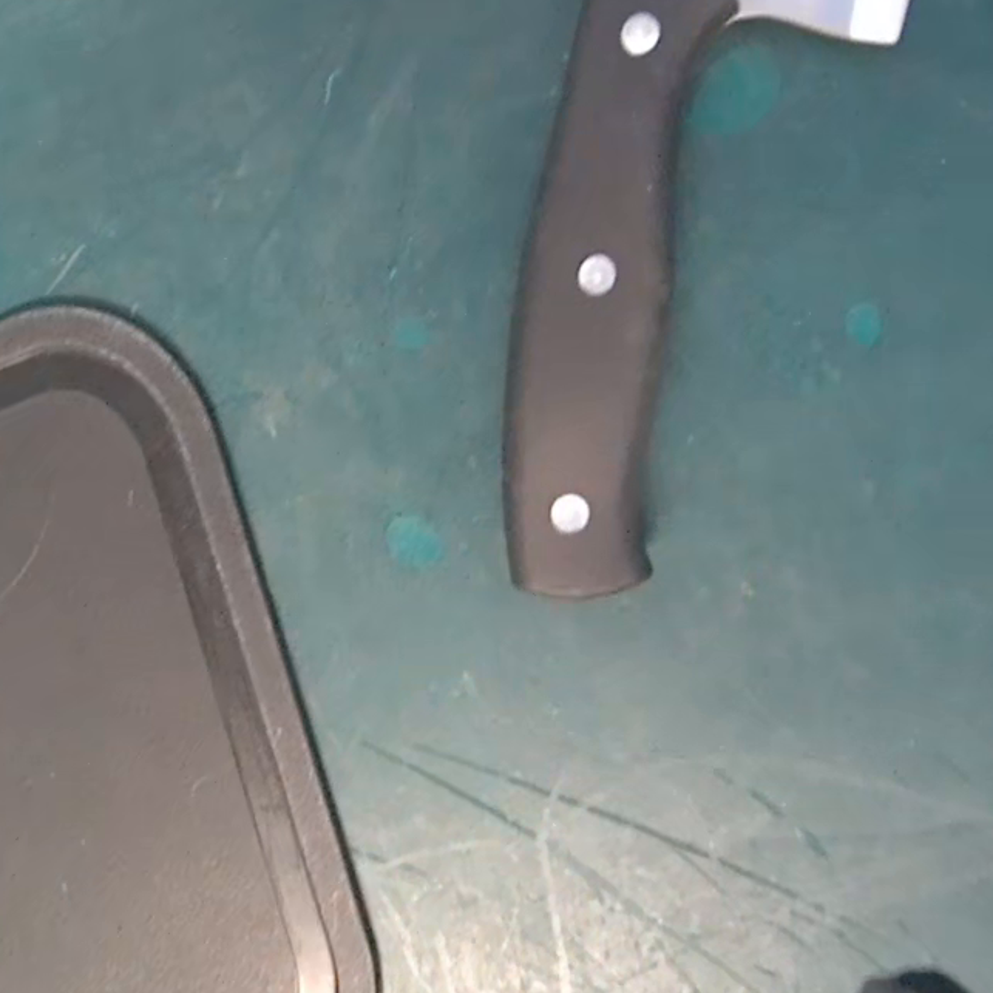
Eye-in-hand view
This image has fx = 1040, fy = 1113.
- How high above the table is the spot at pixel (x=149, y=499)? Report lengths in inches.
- approximately 0.0 inches
